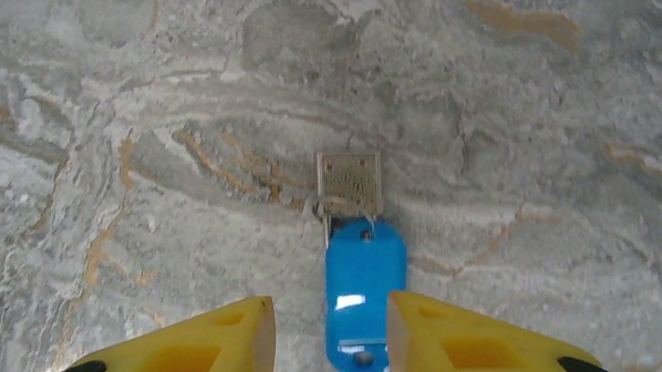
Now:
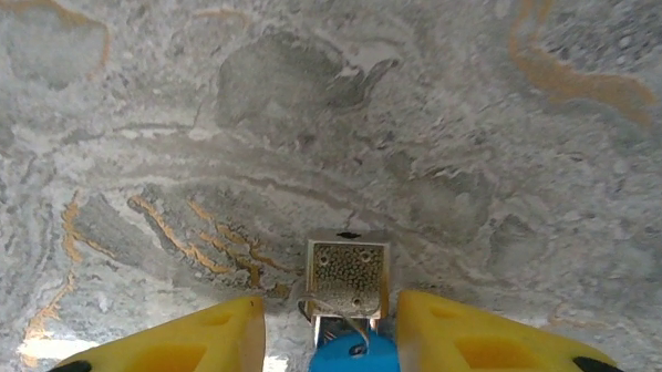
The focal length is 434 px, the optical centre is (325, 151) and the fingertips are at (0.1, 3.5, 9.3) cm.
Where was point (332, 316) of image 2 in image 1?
[340, 217]
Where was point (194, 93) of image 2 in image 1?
[224, 44]
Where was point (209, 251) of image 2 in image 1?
[238, 173]
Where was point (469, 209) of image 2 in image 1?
[444, 126]
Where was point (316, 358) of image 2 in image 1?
[330, 246]
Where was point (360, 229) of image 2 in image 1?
[358, 147]
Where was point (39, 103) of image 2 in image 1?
[103, 59]
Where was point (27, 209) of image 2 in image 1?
[91, 147]
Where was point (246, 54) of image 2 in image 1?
[263, 12]
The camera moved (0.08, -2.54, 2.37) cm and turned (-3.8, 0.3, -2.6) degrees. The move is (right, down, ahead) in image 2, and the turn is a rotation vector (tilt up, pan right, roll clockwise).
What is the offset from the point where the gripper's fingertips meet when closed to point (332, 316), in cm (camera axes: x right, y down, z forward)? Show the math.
In image 1: (340, 217)
Lens distortion: small
Without the rotation = (340, 217) rotated by (3.8, -0.3, 2.6) degrees = (335, 188)
Parallax in y = 188 − 316 = -128 px
Pixels from centre = 188 − 151 = 37 px
Depth = (focal length × move down − pixels from centre × move ahead) / parallax = (434 × (-2.54) − 37 × 2.37) / (-128) = (-1102.36 − 87.69) / (-128) = -1190.05 / (-128) = 9.3 cm
Right of the camera = (x − centre x) × depth / focal length = (332 − 325) × 9.3 / 434 = 0.2 cm
Down from the camera = (y − centre y) × depth / focal length = (316 − 151) × 9.3 / 434 = 3.5 cm
Offset = (right, down, depth) − fingertips = (0.2, 3.5, 9.3) − (0.1, 3.5, 9.3) = (0.1, 0.0, 0.0) cm
Between the fingers? yes
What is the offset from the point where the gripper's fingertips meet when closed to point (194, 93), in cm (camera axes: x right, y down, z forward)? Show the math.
In image 1: (224, 44)
Lens distortion: small
Without the rotation = (224, 44) rotated by (3.8, -0.3, 2.6) degrees = (225, 8)
Parallax in y = 8 − 93 = -85 px
Pixels from centre = 8 − 151 = -143 px
Depth = (focal length × move down − pixels from centre × move ahead) / parallax = (434 × (-2.54) − (-143) × 2.37) / (-85) = (-1102.36 − (-338.91)) / (-85) = -763.45 / (-85) = 9.0 cm
Right of the camera = (x − centre x) × depth / focal length = (194 − 325) × 9.0 / 434 = -2.7 cm
Down from the camera = (y − centre y) × depth / focal length = (93 − 151) × 9.0 / 434 = -1.2 cm
Offset = (right, down, depth) − fingertips = (-2.7, -1.2, 9.0) − (0.1, 3.5, 9.3) = (-2.8, -4.7, -0.3) cm
Between the fingers? no
